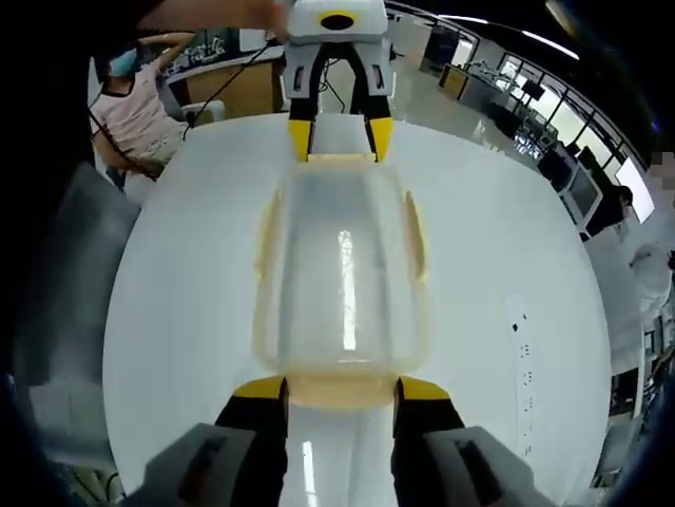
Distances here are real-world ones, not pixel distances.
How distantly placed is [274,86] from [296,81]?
6.268ft

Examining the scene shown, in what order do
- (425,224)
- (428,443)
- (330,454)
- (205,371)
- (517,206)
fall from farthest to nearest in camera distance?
(517,206) > (425,224) > (205,371) > (330,454) > (428,443)

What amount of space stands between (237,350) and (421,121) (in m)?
2.603

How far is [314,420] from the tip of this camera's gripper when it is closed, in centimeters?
10.6

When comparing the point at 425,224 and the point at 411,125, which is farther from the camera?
the point at 411,125

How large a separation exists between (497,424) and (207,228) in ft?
1.513

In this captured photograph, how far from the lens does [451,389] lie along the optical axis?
0.199 m

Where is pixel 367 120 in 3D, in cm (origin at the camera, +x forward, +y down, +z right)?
(17.0, -13.7, 2.7)

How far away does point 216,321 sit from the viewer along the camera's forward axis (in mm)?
207

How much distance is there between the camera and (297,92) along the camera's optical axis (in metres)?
0.155

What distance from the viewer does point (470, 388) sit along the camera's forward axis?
0.200 meters

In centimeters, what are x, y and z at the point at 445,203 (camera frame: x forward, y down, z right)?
(32.6, -11.0, 17.7)

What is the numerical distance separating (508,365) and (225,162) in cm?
54.3

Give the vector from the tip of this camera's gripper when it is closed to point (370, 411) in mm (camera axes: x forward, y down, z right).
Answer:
(57, 83, 20)

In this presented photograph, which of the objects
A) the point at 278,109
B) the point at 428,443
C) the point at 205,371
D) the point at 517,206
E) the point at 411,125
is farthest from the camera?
the point at 278,109

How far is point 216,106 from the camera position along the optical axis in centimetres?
66.2

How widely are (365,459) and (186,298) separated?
0.261m

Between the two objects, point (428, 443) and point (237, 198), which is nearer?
point (428, 443)

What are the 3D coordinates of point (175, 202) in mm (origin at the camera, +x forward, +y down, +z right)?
(271, -107, -258)

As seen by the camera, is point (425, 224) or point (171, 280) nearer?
point (171, 280)

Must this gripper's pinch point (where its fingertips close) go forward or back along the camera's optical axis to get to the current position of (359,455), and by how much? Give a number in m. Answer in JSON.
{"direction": "forward", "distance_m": 0.034}

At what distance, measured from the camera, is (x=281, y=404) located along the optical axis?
0.079 m

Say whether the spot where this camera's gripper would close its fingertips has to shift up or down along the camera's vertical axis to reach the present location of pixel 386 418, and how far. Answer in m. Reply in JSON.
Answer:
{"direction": "down", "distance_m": 0.093}

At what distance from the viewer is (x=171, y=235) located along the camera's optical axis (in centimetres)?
24.5

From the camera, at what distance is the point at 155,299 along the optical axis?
20.3 centimetres

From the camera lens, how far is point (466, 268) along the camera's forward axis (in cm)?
27.2

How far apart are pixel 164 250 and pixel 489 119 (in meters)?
4.796
